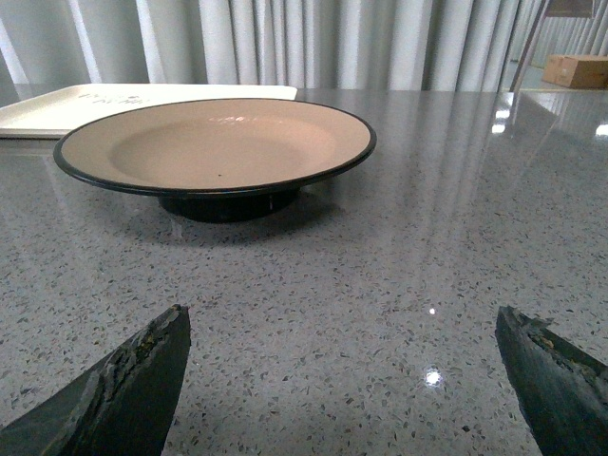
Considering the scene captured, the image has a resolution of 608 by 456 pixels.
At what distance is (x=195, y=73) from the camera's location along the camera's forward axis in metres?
0.717

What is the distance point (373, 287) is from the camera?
7.84 inches

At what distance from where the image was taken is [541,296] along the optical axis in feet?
0.635

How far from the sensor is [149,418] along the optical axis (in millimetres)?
80

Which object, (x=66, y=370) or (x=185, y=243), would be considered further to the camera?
(x=185, y=243)

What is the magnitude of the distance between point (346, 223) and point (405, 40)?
1.747 feet

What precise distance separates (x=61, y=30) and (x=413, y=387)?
85.5cm

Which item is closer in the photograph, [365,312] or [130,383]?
[130,383]

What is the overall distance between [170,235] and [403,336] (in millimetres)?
158

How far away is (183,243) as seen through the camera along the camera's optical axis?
0.236 m

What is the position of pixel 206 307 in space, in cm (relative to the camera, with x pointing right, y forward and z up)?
(-4.8, 18.5, -3.7)

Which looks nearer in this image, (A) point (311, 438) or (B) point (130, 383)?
(B) point (130, 383)

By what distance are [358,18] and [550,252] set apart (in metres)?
0.553

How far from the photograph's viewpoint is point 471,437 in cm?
12.9

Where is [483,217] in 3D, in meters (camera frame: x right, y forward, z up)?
(0.128, 0.269, 0.011)

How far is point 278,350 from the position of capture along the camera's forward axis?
16.2 cm

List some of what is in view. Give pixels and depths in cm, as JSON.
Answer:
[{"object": "tray", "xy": [57, 108], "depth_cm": 54.9}, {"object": "plate", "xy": [215, 142], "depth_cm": 34.0}]

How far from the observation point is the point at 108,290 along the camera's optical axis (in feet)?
0.643
